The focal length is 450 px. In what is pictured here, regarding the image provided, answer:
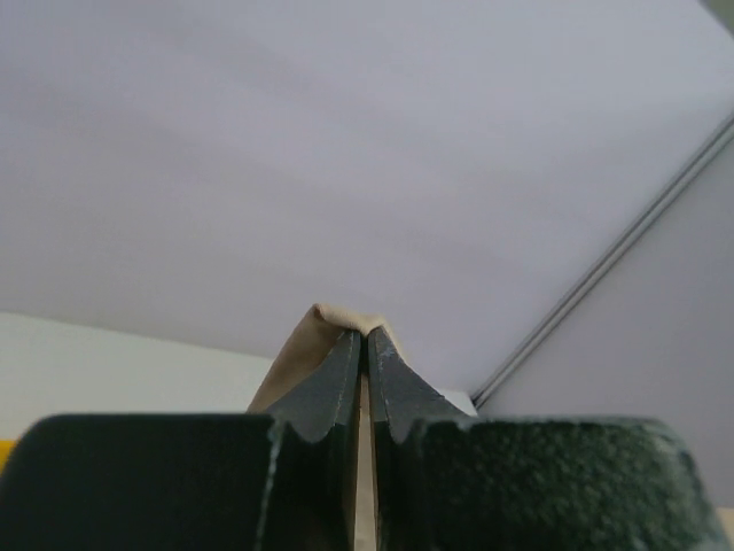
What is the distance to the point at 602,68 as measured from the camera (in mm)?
738

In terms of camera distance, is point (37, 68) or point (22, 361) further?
point (22, 361)

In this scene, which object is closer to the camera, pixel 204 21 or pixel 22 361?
pixel 204 21

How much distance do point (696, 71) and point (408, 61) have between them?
0.546m

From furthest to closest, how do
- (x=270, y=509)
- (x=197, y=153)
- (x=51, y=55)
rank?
(x=197, y=153) > (x=51, y=55) > (x=270, y=509)

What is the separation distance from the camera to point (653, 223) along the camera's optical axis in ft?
3.162

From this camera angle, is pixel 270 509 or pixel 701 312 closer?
pixel 270 509

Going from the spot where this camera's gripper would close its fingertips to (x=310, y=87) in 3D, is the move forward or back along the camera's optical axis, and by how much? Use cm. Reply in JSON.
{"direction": "forward", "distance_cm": 49.7}

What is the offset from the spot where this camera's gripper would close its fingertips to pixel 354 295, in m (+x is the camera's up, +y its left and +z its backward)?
(-0.003, 0.017, -0.770)

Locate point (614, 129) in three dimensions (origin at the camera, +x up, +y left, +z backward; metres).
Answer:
(0.288, -0.460, -0.815)

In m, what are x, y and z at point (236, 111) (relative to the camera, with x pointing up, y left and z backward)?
(0.249, 0.182, -0.643)

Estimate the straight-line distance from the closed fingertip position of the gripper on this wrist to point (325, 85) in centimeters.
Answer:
58.9

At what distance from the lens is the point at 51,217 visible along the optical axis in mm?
681

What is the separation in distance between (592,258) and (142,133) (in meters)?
0.928

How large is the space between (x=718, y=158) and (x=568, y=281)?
373 mm

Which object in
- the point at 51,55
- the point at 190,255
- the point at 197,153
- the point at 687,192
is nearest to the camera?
the point at 51,55

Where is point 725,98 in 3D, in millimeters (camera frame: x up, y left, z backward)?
(355, -685, -835)

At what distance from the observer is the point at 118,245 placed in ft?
2.408

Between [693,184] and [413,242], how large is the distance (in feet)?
1.969

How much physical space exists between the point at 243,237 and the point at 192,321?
8.56 inches

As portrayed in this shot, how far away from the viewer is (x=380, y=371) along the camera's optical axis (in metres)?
0.102

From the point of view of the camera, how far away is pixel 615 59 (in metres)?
0.734

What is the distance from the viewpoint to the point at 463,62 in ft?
2.217

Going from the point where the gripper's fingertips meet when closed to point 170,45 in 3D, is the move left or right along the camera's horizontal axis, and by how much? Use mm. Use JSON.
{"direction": "left", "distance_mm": 246}

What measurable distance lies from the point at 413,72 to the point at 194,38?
306mm

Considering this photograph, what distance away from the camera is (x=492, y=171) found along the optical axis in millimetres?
808

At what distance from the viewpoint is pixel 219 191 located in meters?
0.713
